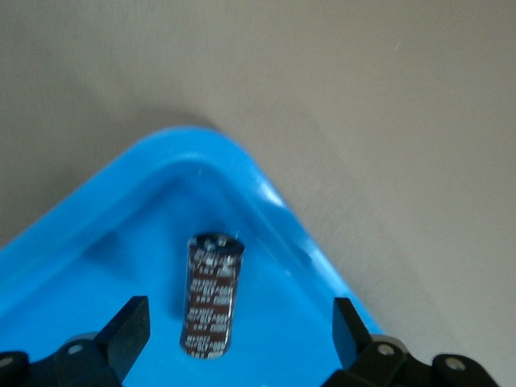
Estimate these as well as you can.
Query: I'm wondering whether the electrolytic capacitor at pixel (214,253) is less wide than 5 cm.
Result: yes
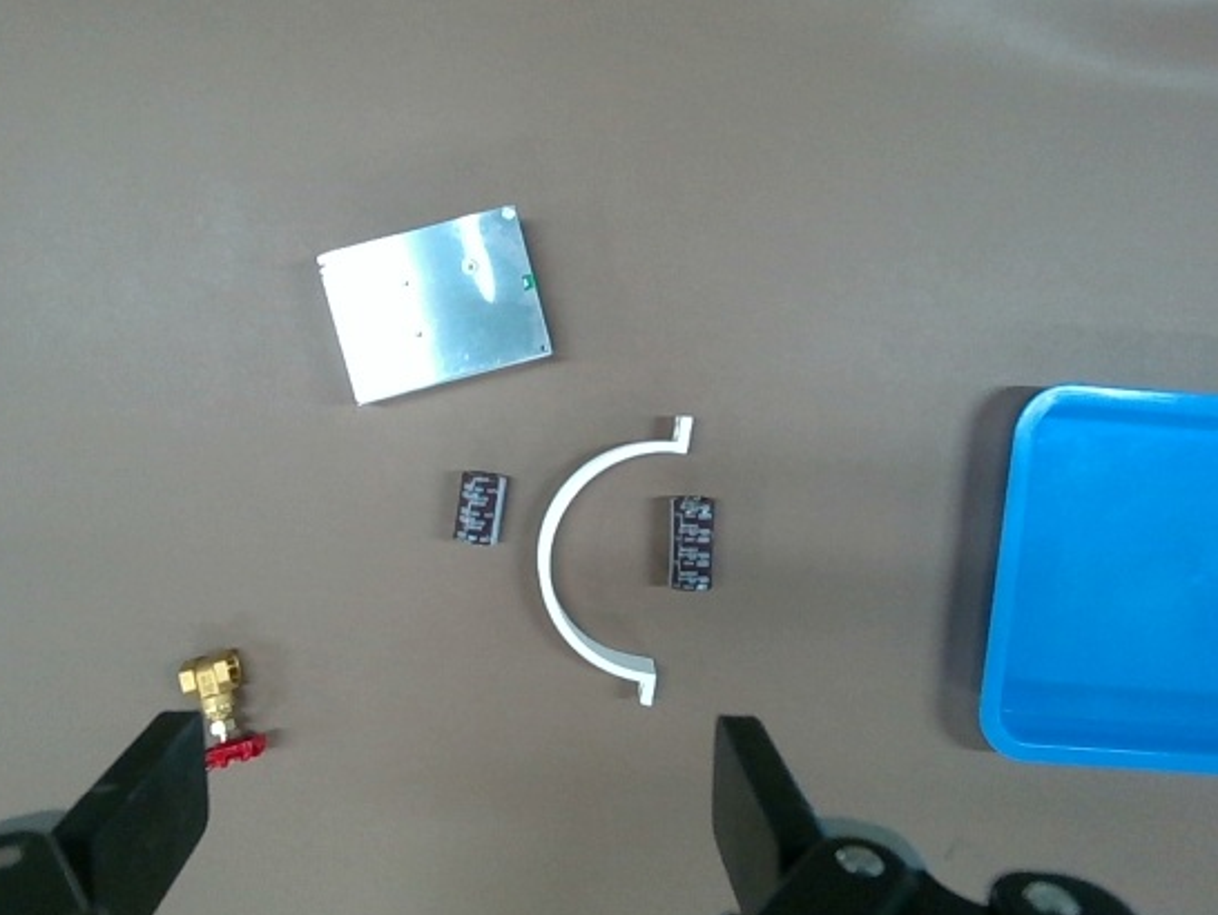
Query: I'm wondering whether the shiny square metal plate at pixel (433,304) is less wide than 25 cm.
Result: yes
